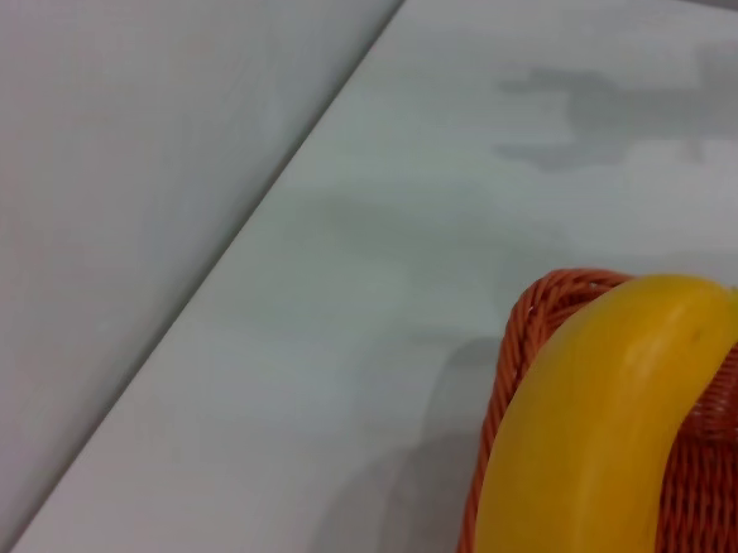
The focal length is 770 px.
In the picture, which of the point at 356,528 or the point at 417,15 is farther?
the point at 417,15

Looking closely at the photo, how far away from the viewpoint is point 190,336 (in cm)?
41.9

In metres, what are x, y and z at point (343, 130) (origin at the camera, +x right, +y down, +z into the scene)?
(-0.017, -0.098, 0.519)

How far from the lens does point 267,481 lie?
0.365 meters

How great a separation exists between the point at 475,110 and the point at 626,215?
129mm

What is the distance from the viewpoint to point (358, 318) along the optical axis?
0.419m

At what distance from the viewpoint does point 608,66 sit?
0.559 m

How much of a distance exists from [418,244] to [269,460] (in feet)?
0.514

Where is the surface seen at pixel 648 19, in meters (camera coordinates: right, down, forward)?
(0.212, -0.195, 0.591)

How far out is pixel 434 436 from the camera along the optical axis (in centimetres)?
38.4

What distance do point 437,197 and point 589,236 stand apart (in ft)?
0.309

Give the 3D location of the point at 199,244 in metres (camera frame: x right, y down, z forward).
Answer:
(-0.099, -0.019, 0.450)

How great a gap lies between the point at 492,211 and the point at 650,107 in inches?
5.83

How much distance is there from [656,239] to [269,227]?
22.9 cm

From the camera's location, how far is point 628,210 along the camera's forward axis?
0.472 meters

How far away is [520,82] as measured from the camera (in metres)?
0.550

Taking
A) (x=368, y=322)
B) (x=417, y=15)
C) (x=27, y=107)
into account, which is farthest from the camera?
(x=417, y=15)

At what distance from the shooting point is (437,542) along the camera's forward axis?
1.151 ft

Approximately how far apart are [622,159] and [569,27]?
14.5 cm

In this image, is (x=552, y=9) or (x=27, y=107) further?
(x=552, y=9)

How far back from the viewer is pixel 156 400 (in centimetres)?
39.5

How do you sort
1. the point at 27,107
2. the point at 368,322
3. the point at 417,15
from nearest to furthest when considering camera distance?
1. the point at 27,107
2. the point at 368,322
3. the point at 417,15
